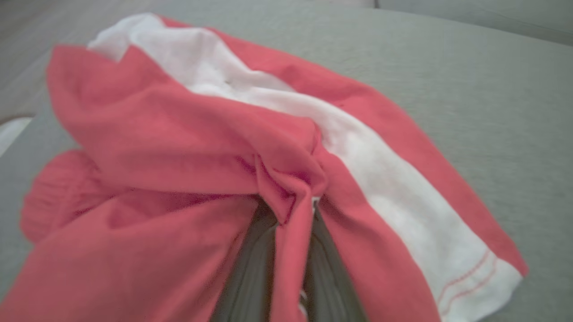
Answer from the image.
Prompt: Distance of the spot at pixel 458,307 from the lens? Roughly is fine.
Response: Approximately 8 centimeters.

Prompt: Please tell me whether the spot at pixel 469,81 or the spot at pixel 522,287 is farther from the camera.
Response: Probably the spot at pixel 469,81.

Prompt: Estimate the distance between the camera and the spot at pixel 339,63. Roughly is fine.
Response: Depth: 17 centimeters.

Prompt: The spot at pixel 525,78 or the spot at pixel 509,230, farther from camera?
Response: The spot at pixel 525,78, by depth.

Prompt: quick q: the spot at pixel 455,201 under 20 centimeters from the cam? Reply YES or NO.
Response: YES

